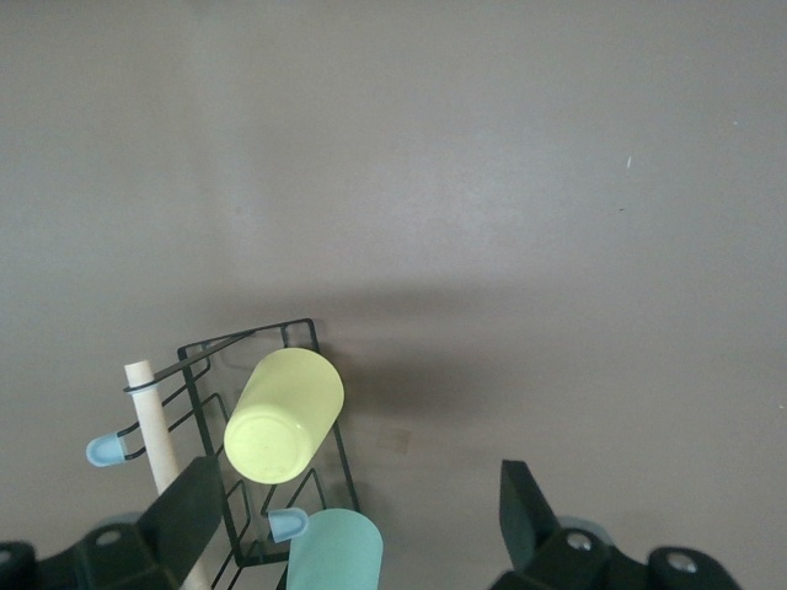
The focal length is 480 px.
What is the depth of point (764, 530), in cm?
44.2
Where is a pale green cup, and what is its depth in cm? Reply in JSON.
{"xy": [335, 553], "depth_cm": 33.6}
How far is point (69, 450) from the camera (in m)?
0.475
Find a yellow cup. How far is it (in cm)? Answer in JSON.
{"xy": [284, 413], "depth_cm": 30.1}
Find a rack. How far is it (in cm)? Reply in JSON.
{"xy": [264, 334], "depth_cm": 44.9}
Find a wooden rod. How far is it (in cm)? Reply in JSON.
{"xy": [154, 423], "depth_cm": 27.6}
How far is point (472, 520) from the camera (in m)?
0.458
